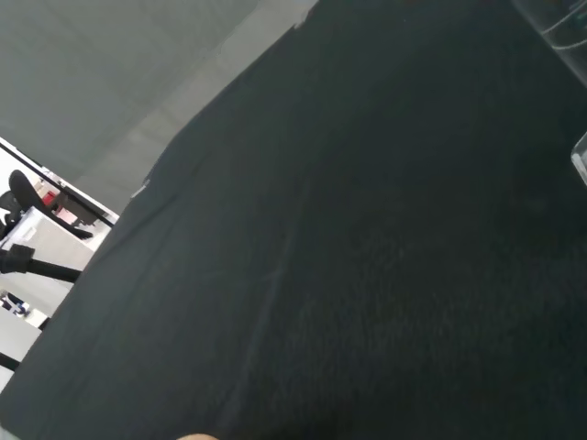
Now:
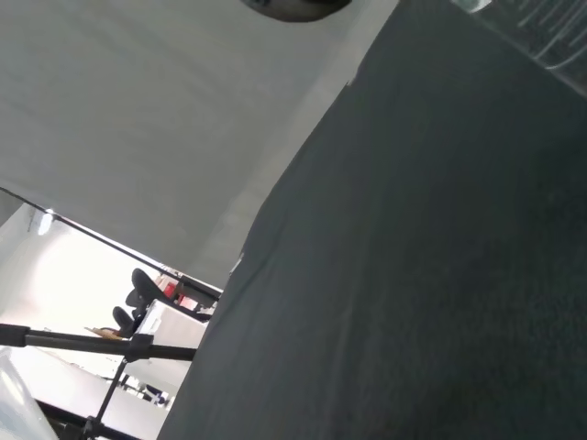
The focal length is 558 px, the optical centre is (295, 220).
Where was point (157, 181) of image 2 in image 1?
[57, 81]
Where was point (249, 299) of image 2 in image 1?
[152, 231]
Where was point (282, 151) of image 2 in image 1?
[202, 80]
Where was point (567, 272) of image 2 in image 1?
[549, 287]
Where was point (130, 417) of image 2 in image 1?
out of view
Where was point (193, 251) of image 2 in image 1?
[85, 164]
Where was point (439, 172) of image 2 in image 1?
[400, 147]
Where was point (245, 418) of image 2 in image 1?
[138, 359]
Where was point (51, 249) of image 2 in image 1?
out of view
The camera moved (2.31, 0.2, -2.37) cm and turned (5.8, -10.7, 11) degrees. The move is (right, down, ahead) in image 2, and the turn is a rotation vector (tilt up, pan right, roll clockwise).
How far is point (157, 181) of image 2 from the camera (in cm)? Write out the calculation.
Same point in image 1: (57, 81)
Lens distortion: small
With the camera's turn undone = (57, 81) rotated by (-5.8, 10.7, -11) degrees = (160, 181)
Shift in x = 160 - 157 = 3 px, too small to triangulate
Depth ≈ 197.9 cm
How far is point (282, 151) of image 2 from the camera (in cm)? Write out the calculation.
Same point in image 1: (202, 80)
Lens distortion: small
With the camera's turn undone = (202, 80) rotated by (-5.8, 10.7, -11) degrees = (289, 150)
Shift in x = 289 - 282 = 7 px, too small to triangulate
Depth ≈ 181.6 cm
